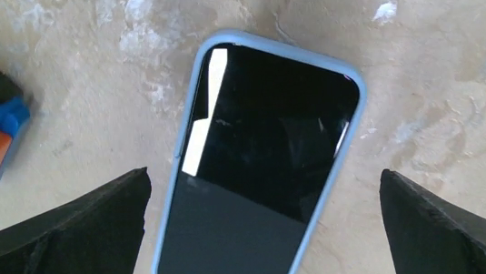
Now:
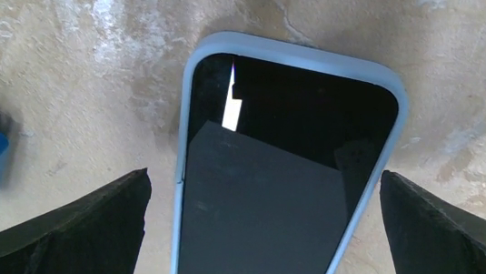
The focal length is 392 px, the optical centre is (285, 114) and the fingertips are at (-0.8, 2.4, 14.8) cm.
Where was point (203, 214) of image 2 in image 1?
[192, 191]
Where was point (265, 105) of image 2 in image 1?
[255, 90]
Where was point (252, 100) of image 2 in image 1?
[247, 84]
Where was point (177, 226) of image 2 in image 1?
[167, 206]
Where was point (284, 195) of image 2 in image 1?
[265, 172]
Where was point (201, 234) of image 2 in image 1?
[189, 212]
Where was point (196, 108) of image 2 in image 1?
[201, 89]
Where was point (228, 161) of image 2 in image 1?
[221, 138]
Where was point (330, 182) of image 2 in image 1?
[302, 161]
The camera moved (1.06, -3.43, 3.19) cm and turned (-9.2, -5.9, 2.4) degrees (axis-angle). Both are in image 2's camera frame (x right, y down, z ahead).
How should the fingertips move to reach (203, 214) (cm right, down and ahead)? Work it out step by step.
Same point in image 1: (192, 191)
Lens distortion: small
With the camera's turn undone = (192, 191) rotated by (9.2, 5.9, -2.4) degrees = (237, 129)
Shift in y = 129 - 214 = -85 px
Pixels from centre = 129 - 114 = 15 px
Depth = (focal length · move down - pixels from centre · move ahead) / shift = (392 · (-3.43) - 15 · 3.19) / (-85) = (-1344.56 - 47.85) / (-85) = -1392.41 / (-85) = 16.4 cm
Right of the camera = (x - centre x) · depth / focal length = (203 - 285) · 16.4 / 392 = -3.4 cm
Down from the camera = (y - centre y) · depth / focal length = (214 - 114) · 16.4 / 392 = 4.2 cm
From the fingertips = (right, down, depth) - fingertips = (-3.4, 4.2, 16.4) - (-0.8, 2.4, 14.8) = (-2.6, 1.8, 1.6) cm
If I closed now, would that point be between the fingertips? no
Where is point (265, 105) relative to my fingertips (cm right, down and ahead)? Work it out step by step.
Same point in image 1: (255, 90)
Lens distortion: small
With the camera's turn undone = (255, 90) rotated by (9.2, 5.9, -2.4) degrees = (293, 26)
Shift in y = 26 - 105 = -79 px
Pixels from centre = 26 - 114 = -88 px
Depth = (focal length · move down - pixels from centre · move ahead) / shift = (392 · (-3.43) - (-88) · 3.19) / (-79) = (-1344.56 - (-280.72)) / (-79) = -1063.84 / (-79) = 13.5 cm
Right of the camera = (x - centre x) · depth / focal length = (265 - 285) · 13.5 / 392 = -0.7 cm
Down from the camera = (y - centre y) · depth / focal length = (105 - 114) · 13.5 / 392 = -0.3 cm
From the fingertips = (right, down, depth) - fingertips = (-0.7, -0.3, 13.5) - (-0.8, 2.4, 14.8) = (0.1, -2.7, -1.3) cm
If I closed now, would that point be between the fingertips? no
